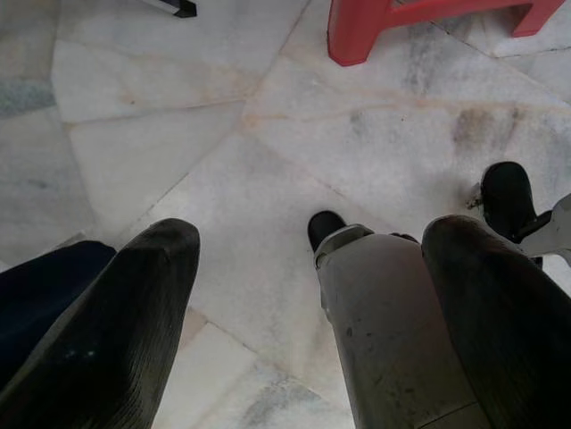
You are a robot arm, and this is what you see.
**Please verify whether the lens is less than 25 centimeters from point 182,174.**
no

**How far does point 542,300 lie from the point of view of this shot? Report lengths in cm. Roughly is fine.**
~6 centimeters

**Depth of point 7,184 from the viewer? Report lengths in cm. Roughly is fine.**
~65 centimeters

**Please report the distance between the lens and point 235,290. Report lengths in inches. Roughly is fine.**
~25 inches

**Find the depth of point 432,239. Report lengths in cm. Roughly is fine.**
~10 centimeters

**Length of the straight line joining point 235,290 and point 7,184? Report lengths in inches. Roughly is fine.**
~18 inches

